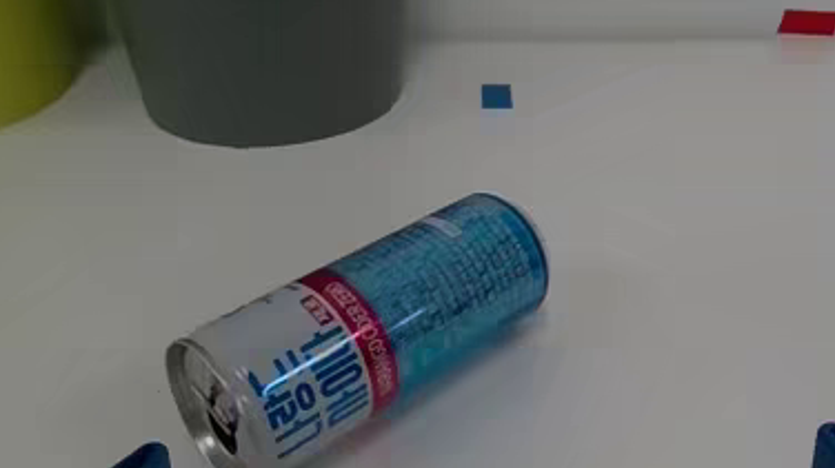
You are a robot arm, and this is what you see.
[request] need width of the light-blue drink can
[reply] Close to 5.2cm.
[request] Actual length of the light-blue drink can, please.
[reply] It comes to about 13.9cm.
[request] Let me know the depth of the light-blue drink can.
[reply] The camera is 27.6cm from the light-blue drink can.
